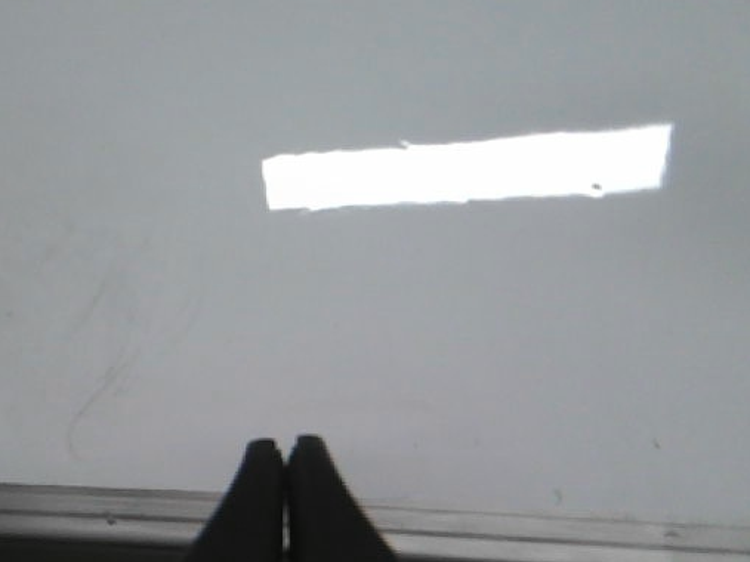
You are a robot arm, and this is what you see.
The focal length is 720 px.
Would the tool's pointing direction hit within 1.7 inches of the board at x=104, y=323?
No.
What is the depth gap between the gripper fingertips and the board at x=104, y=323, along the approach direction only?
Roughly 7.1 inches.
